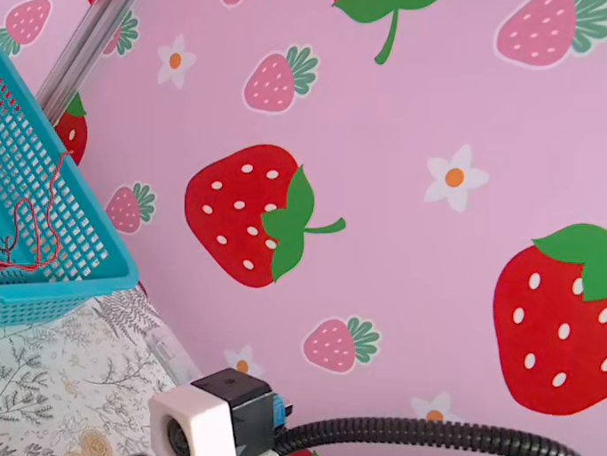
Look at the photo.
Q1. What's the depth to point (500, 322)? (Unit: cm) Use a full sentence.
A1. In camera coordinates, point (500, 322) has a depth of 72.6 cm.

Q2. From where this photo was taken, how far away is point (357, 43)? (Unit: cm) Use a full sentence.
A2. Point (357, 43) sits 77.6 cm from the camera.

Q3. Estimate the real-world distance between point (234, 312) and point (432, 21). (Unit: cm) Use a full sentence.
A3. A string stretched from point (234, 312) to point (432, 21) would measure 38.5 cm.

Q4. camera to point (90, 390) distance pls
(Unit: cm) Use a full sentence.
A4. In camera coordinates, point (90, 390) has a depth of 59.0 cm.

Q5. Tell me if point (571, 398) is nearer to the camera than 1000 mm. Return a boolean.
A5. true

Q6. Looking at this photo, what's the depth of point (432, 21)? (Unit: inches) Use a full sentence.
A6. In camera coordinates, point (432, 21) has a depth of 29.5 in.

